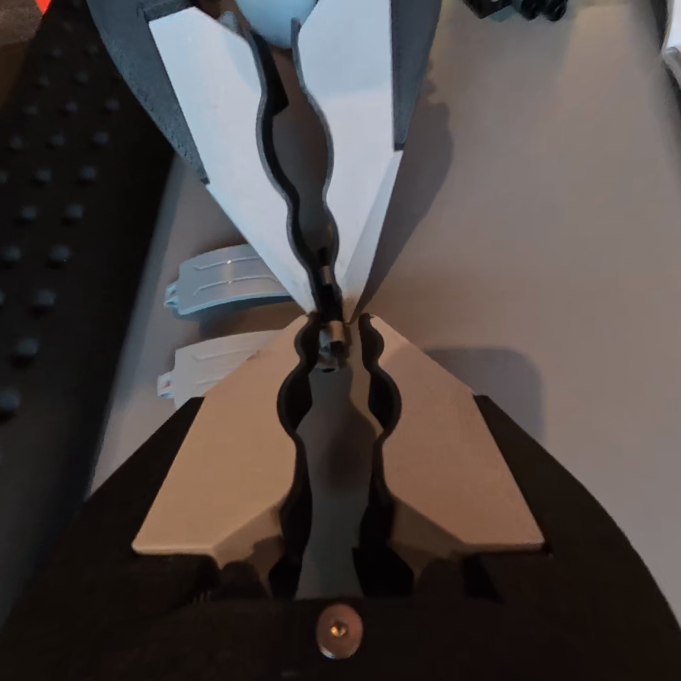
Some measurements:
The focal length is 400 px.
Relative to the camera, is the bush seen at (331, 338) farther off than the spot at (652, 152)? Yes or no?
no

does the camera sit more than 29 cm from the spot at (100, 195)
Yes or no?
no

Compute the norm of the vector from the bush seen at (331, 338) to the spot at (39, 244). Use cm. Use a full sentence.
The direct distance between the bush seen at (331, 338) and the spot at (39, 244) works out to 14 cm.

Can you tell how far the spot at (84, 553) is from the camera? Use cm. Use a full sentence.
The spot at (84, 553) is at a depth of 6 cm.

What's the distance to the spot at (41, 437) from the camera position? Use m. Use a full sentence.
In camera coordinates, the spot at (41, 437) has a depth of 0.15 m.

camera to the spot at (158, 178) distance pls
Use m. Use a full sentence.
The camera is separated from the spot at (158, 178) by 0.20 m.

